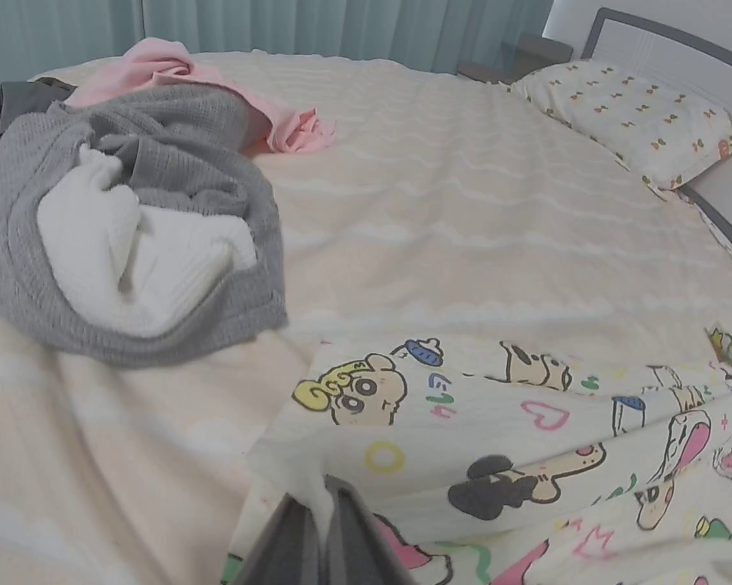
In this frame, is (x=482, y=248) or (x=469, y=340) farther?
(x=482, y=248)

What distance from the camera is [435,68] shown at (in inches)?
53.18

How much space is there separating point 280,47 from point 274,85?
0.816 meters

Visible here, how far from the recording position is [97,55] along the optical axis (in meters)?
0.848

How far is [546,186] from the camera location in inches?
15.77

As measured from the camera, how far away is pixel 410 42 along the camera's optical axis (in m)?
1.208

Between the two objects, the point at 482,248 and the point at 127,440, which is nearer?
the point at 127,440

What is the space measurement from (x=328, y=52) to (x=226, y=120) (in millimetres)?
1230

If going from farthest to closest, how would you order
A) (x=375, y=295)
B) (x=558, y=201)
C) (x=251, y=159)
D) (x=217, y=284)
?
(x=558, y=201) → (x=251, y=159) → (x=375, y=295) → (x=217, y=284)

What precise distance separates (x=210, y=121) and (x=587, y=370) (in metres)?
0.311

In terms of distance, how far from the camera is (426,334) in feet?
0.594

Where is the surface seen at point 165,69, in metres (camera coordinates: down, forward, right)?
(-0.230, 0.261, -0.194)

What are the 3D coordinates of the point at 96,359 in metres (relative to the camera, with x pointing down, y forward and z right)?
(0.032, 0.129, -0.132)

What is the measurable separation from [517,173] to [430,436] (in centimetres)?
39.3

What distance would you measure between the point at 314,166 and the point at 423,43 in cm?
133.8

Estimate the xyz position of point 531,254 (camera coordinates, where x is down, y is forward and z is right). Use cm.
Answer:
(-3.3, 27.2, 14.1)

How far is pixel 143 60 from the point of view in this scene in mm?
240

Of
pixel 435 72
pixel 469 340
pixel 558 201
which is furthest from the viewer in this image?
pixel 435 72

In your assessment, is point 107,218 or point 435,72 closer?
point 107,218

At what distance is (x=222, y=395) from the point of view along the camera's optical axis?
0.134 m

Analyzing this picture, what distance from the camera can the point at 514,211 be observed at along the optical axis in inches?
12.69

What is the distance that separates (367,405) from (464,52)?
172.5cm

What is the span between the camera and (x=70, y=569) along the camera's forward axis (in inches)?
2.69
